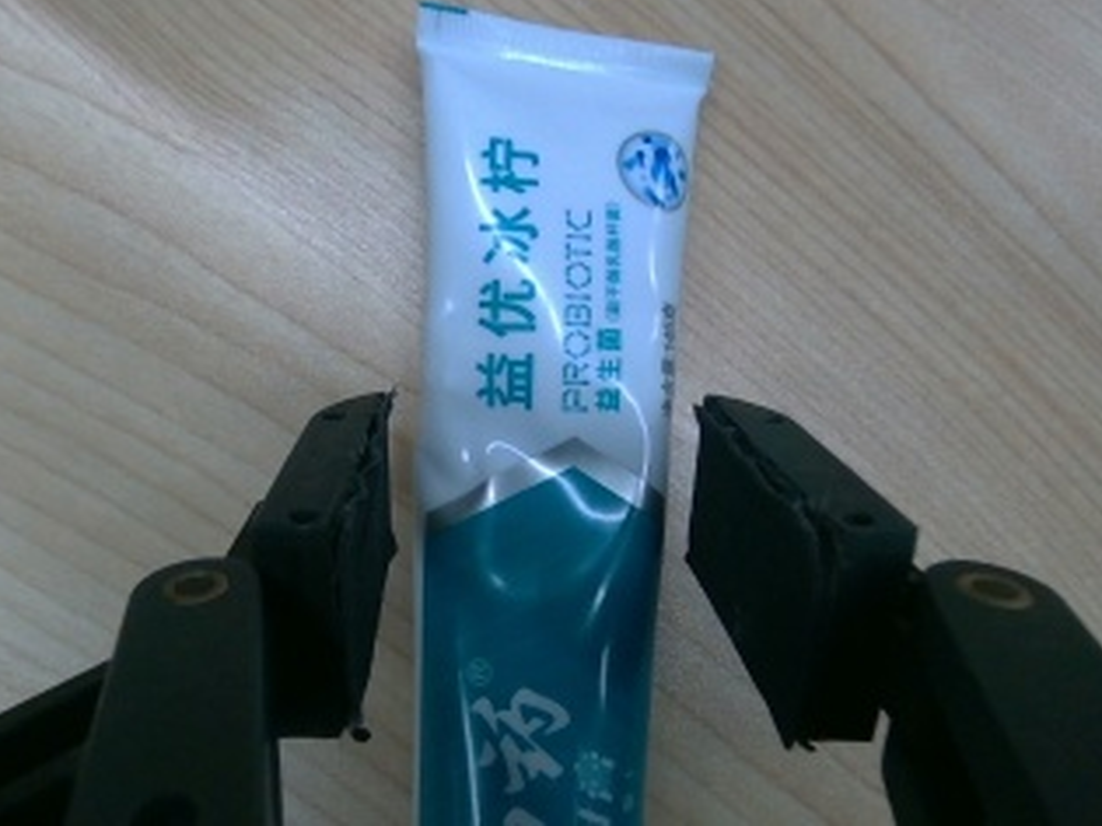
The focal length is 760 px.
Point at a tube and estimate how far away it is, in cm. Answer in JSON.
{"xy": [561, 337], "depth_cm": 10.5}
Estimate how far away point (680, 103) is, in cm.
11.3
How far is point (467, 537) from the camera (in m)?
0.10
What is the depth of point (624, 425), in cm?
10.4
